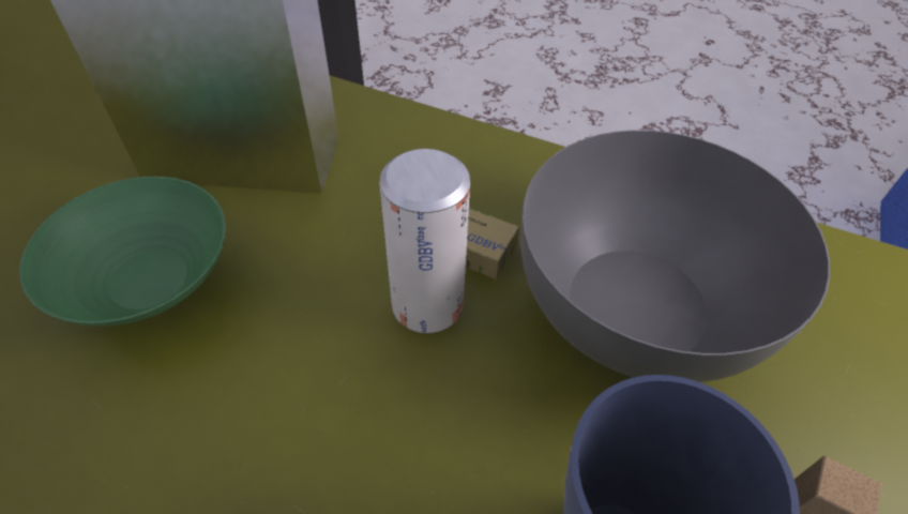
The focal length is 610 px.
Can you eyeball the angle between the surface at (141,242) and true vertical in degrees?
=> 52 degrees.
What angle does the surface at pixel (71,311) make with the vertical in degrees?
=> 42 degrees.
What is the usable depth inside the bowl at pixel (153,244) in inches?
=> 1.7 inches.
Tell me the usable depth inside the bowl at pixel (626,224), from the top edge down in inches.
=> 3.4 inches.
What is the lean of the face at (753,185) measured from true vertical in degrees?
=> 4 degrees.
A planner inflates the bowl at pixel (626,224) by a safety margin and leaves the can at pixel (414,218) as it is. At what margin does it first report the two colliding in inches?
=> 1.4 inches.
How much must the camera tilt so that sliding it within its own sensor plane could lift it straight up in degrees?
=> 50 degrees.
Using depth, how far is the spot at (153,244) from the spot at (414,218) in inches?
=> 10.0 inches.
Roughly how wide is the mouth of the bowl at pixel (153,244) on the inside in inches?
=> 5.2 inches.
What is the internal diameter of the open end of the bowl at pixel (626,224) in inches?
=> 7.5 inches.
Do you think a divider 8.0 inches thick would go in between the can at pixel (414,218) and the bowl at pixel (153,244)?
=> No.
